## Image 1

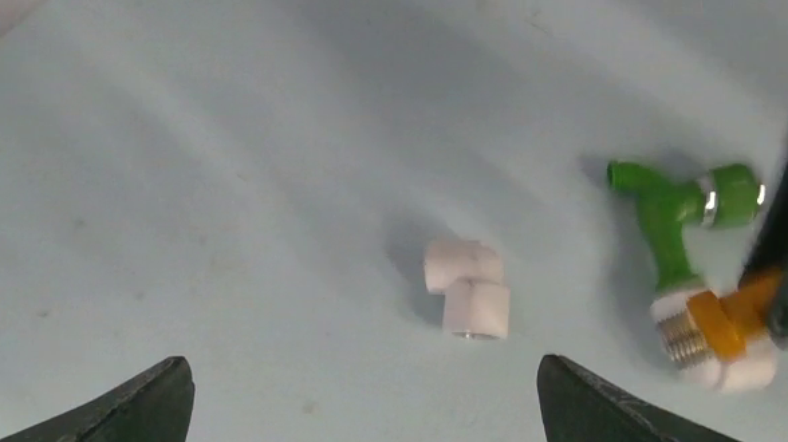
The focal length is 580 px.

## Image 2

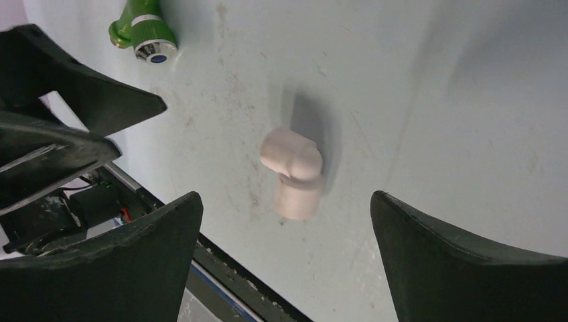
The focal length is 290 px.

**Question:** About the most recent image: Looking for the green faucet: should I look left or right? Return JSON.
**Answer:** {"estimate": "left"}

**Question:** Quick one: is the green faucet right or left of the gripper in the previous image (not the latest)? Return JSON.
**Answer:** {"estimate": "right"}

